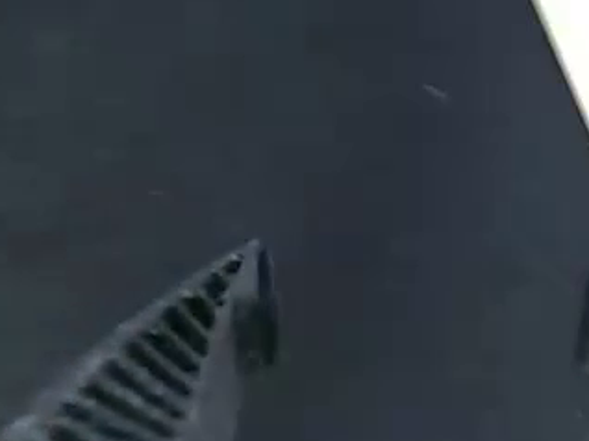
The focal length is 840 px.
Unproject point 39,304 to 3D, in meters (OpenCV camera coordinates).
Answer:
(-0.074, 0.024, 0.251)

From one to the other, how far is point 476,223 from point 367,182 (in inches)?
1.46

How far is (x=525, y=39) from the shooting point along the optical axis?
10.48 inches

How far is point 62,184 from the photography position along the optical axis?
0.252m

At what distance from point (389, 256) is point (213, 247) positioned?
5.4cm

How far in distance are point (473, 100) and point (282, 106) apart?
0.201 feet

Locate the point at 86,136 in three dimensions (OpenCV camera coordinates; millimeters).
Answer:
(-62, -25, 252)

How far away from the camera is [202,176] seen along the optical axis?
25.6cm

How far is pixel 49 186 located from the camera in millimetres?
251

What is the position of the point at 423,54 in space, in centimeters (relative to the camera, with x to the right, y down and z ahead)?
(4.1, -5.3, 26.3)

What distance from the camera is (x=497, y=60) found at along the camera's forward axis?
10.45 inches

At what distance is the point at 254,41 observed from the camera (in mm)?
258

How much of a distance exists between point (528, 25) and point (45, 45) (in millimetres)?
151

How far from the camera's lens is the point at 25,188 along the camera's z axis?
0.251 m

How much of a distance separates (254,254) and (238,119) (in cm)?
13.2

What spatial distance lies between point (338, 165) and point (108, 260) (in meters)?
0.075

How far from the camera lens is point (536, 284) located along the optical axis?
0.266 metres

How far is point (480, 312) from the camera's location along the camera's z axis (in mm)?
264
